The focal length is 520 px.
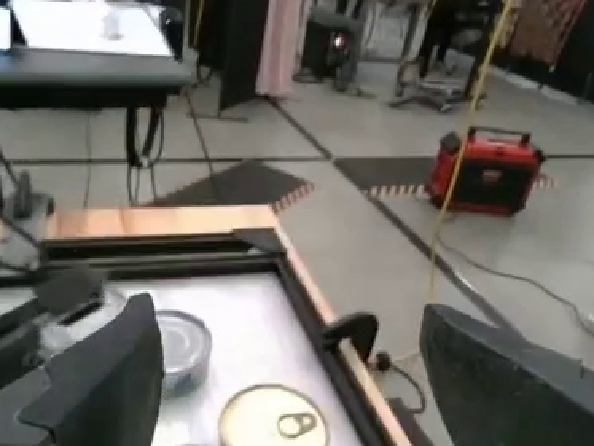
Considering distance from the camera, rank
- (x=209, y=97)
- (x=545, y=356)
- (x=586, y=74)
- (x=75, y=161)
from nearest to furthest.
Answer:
(x=545, y=356) → (x=75, y=161) → (x=209, y=97) → (x=586, y=74)

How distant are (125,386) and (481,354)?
5.7cm

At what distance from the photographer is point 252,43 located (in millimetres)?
3589

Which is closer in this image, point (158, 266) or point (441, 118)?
point (158, 266)

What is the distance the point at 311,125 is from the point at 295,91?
80.8 cm

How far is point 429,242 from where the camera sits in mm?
2581

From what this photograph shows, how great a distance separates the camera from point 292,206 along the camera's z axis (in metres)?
2.69

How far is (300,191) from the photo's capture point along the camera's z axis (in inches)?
112.30

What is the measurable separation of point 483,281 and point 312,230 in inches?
31.36

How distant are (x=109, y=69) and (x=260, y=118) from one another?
3.02 meters

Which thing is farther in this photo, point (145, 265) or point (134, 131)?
point (134, 131)

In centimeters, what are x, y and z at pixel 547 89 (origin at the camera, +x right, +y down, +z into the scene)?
(258.1, -138.1, 560.2)

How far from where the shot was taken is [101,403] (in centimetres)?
6.8

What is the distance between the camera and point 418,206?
2.92 meters

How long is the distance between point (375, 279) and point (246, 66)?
6.857 ft

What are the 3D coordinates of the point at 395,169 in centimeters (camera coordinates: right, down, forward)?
(61.3, -33.5, 332.0)

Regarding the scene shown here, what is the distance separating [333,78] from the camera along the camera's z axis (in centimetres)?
482.3

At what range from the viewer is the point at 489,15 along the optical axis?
172.06 inches

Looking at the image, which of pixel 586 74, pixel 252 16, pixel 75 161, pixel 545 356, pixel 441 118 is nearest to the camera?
pixel 545 356

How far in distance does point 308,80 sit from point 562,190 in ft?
8.03

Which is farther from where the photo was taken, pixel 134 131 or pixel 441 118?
pixel 441 118

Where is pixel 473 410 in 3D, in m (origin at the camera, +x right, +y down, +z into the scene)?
(0.029, 0.031, 0.087)

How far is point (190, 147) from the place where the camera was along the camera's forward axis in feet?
10.32
